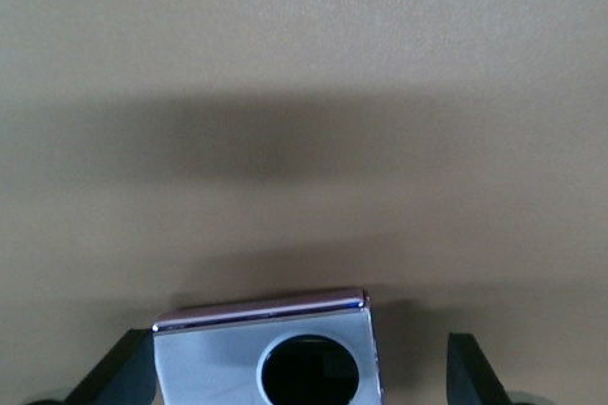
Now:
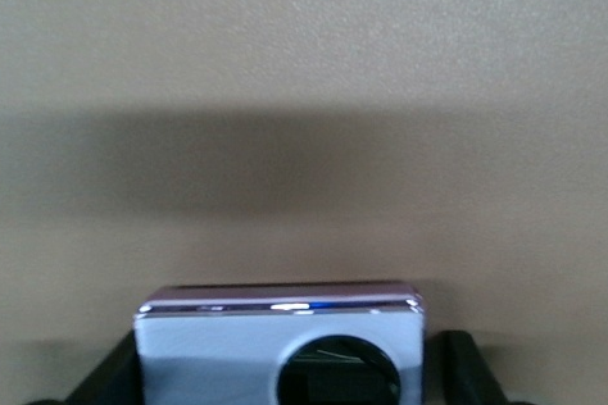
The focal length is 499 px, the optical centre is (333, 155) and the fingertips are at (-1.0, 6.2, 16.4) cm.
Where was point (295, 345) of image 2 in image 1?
[272, 346]
